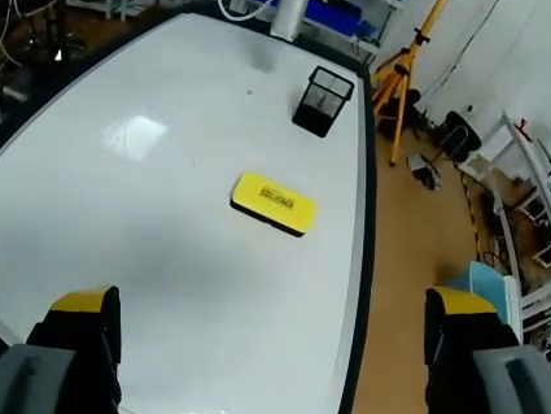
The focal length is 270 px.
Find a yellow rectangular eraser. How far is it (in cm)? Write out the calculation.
Position in the image: (258, 196)
Edges: (236, 186), (313, 221)
Size in pixels = √((313 − 236)² + (221 − 186)²) = 85 px
Physical size ≈ 11.0 cm
Depth = focal length × physical size / size in pixels = 270 × 11.0 / 85 = 34.9 cm
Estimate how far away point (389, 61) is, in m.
2.119
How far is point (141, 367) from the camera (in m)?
0.201
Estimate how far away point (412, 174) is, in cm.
188.9
